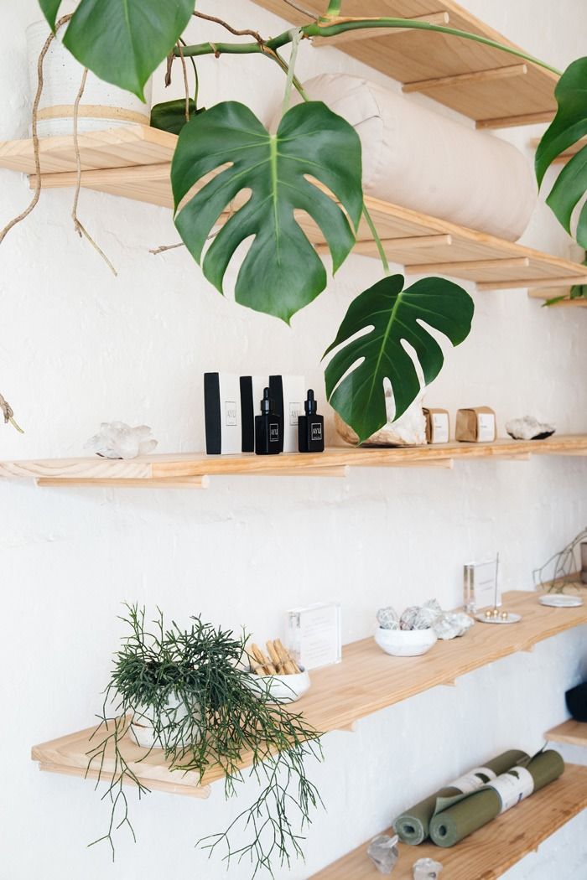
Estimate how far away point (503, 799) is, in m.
2.377
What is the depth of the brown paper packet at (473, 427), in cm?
243.0
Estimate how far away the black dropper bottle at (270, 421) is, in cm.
166.5
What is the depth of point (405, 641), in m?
2.137
